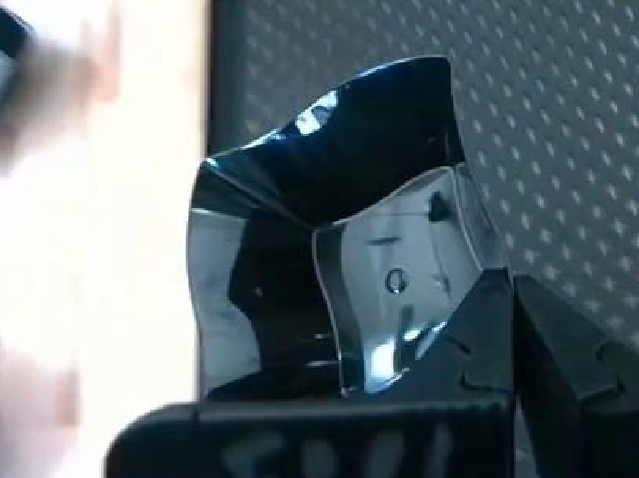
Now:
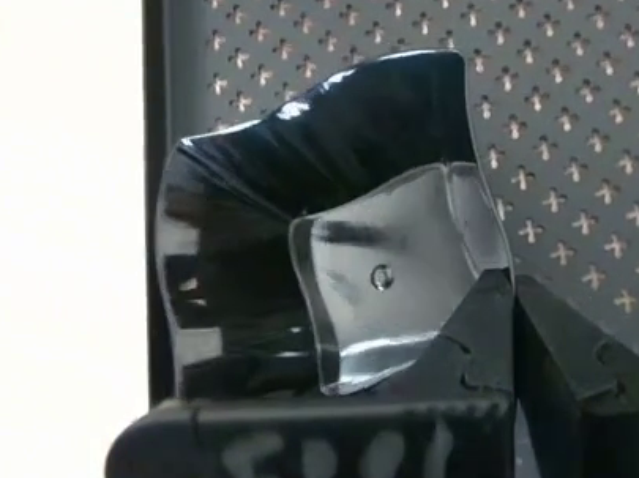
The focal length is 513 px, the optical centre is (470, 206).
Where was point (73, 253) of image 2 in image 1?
[149, 238]
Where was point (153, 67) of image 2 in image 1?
[210, 114]
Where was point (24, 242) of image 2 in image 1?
[117, 230]
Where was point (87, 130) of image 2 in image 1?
[163, 156]
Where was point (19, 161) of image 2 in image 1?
[116, 176]
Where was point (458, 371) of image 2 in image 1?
on the gripper
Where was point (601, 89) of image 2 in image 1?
[509, 138]
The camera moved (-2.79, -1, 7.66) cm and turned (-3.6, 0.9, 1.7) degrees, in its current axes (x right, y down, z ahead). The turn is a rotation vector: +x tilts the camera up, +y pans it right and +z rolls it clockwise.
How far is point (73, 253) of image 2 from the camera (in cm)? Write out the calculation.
Match in image 1: (149, 238)
Lens distortion: small
With the camera's turn undone = (149, 238) rotated by (3.6, -0.9, -1.7) degrees = (139, 216)
Parallax in x = 139 - 73 = 66 px
Pixels from centre = 139 - 470 = -331 px
Depth = (focal length * move right - pixels from centre * move ahead) / parallax = (513 * (-2.79) - (-331) * 7.66) / 66 = (-1431.27 - (-2535.46)) / 66 = 1104.19 / 66 = 16.7 cm
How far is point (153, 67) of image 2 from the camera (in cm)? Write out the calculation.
Match in image 1: (210, 114)
Lens distortion: small
With the camera's turn undone = (210, 114) rotated by (3.6, -0.9, -1.7) degrees = (193, 87)
Parallax in x = 193 - 153 = 40 px
Pixels from centre = 193 - 470 = -277 px
Depth = (focal length * move right - pixels from centre * move ahead) / parallax = (513 * (-2.79) - (-277) * 7.66) / 40 = (-1431.27 - (-2121.82)) / 40 = 690.55 / 40 = 17.3 cm
